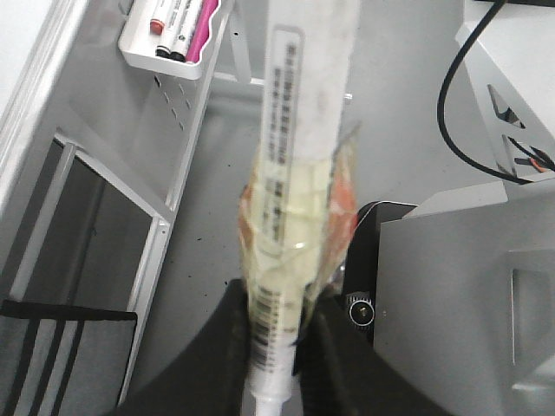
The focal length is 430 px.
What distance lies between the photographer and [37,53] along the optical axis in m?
0.26

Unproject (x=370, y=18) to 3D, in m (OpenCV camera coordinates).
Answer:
(0.271, -0.503, 1.257)

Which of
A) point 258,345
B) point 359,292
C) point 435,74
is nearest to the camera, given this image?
point 258,345

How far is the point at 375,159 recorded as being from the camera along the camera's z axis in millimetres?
1124

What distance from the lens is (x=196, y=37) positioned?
444 millimetres

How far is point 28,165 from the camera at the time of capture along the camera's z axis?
0.849 feet

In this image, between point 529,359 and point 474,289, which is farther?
point 474,289

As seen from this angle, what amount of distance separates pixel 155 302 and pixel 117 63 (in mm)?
711

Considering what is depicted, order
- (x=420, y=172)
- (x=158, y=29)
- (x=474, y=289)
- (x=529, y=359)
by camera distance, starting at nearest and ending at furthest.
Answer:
1. (x=529, y=359)
2. (x=158, y=29)
3. (x=474, y=289)
4. (x=420, y=172)

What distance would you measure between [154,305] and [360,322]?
0.48 meters

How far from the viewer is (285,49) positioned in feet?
0.23

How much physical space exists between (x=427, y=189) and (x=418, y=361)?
0.54m

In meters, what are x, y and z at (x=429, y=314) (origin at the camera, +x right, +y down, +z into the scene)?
(0.227, 0.185, 0.645)

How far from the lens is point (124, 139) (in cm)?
47.5

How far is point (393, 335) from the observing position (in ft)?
2.45

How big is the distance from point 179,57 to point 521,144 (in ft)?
1.25

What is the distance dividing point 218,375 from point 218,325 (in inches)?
0.68

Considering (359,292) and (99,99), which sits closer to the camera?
(99,99)

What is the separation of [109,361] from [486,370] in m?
0.44

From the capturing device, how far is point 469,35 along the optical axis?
0.38m

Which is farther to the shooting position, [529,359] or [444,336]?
[444,336]

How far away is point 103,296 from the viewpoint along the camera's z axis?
41.00 inches

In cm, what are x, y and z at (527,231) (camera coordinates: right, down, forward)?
(28.2, 4.6, 48.8)
